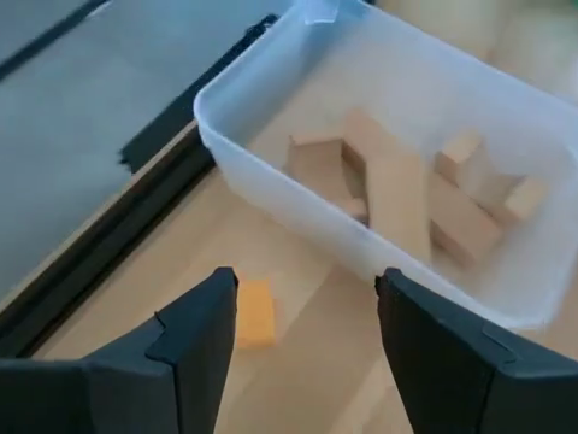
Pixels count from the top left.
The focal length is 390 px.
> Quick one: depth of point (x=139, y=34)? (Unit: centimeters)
~139.0 cm
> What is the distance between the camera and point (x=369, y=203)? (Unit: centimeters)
~21.5 cm
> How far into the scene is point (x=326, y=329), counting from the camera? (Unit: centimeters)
~21.5 cm
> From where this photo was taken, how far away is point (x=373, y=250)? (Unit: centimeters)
~19.0 cm
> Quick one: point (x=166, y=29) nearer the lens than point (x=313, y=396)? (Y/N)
N
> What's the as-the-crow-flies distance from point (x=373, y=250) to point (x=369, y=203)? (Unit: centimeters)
~3.4 cm
